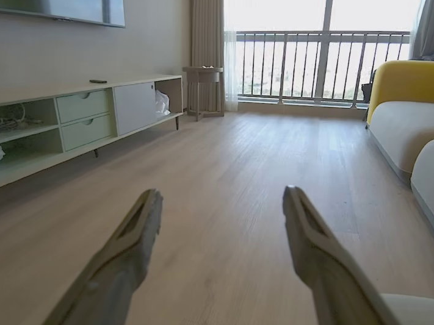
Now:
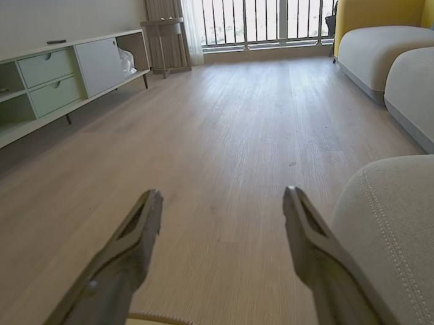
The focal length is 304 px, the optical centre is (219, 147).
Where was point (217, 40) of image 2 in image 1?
[253, 90]
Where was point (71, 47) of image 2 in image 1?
[110, 89]
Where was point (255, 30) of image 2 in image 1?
[291, 86]
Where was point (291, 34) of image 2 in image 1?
[326, 94]
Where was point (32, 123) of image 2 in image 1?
[59, 156]
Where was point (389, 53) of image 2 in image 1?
[420, 137]
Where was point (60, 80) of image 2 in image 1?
[93, 118]
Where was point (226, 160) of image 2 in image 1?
[235, 224]
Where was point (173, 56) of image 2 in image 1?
[208, 101]
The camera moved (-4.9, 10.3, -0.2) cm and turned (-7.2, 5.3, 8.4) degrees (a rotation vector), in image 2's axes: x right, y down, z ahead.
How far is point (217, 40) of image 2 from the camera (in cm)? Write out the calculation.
Match in image 1: (253, 90)
Lens distortion: small
Corrected for the turn = (253, 90) rotated by (7.2, -5.3, -8.4) degrees = (214, 47)
Shift in y = 47 − 40 = 7 px, too small to triangulate
Estimated depth ≈ 359.3 cm
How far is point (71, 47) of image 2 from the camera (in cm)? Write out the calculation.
Match in image 1: (110, 89)
Lens distortion: small
Corrected for the turn = (110, 89) rotated by (7.2, -5.3, -8.4) degrees = (62, 65)
Shift in y = 65 − 47 = 18 px
Pixels from centre = 65 − 147 = -82 px
Depth = (focal length × move down − pixels from centre × move ahead) ÷ shift = (304 × 10.3 − (-82) × (-0.2)) ÷ 18 = (3131.2 − 16.4) ÷ 18 = 3114.8 ÷ 18 = 173.0 cm
